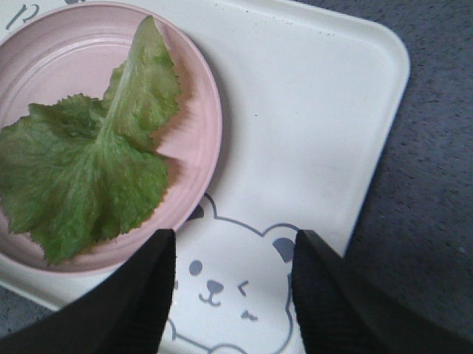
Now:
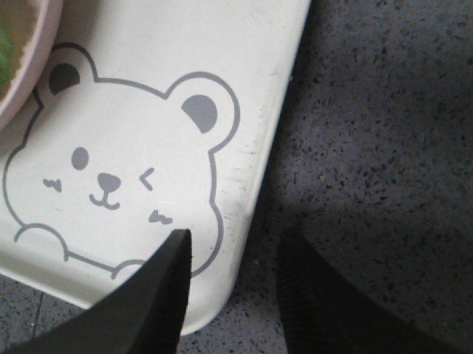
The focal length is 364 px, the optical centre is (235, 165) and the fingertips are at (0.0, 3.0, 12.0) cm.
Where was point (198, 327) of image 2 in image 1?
out of view
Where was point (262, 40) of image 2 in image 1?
[329, 211]
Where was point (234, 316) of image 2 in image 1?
out of view
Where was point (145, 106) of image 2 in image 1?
[248, 239]
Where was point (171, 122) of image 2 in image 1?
[264, 252]
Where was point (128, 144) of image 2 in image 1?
[232, 262]
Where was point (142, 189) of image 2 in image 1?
[238, 294]
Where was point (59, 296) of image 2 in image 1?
out of view
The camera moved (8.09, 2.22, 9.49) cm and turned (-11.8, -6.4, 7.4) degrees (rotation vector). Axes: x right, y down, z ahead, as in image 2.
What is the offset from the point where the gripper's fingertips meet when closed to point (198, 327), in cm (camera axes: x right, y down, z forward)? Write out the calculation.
Same point in image 1: out of view, so can't triangulate
Depth ≈ 14.7 cm
Right of the camera = (x - centre x) × depth / focal length = (198 - 235) × 14.7 / 364 = -1.5 cm
Down from the camera = (y - centre y) × depth / focal length = (327 - 165) × 14.7 / 364 = 6.5 cm
Offset = (right, down, depth) - fingertips = (-1.5, 6.5, 14.7) - (0.0, 3.0, 12.0) = (-1.5, 3.5, 2.7) cm
If I closed now, would that point be between the fingertips? no
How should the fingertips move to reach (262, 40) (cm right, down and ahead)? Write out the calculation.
Same point in image 1: (329, 211)
Lens distortion: small
Corrected for the turn = (329, 211) rotated by (11.8, 6.4, -7.4) degrees = (374, 121)
Shift in x = 374 - 262 = 112 px
Pixels from centre = 374 - 235 = 139 px
Depth = (focal length × move right - pixels from centre × move ahead) / shift = (364 × 8.09 - 139 × 9.49) / 112 = (2944.76 - 1319.11) / 112 = 1625.65 / 112 = 14.5 cm
Right of the camera = (x - centre x) × depth / focal length = (262 - 235) × 14.5 / 364 = 1.1 cm
Down from the camera = (y - centre y) × depth / focal length = (40 - 165) × 14.5 / 364 = -5.0 cm
Offset = (right, down, depth) - fingertips = (1.1, -5.0, 14.5) - (0.0, 3.0, 12.0) = (1.1, -8.0, 2.5) cm
If I closed now, would that point be between the fingertips? no
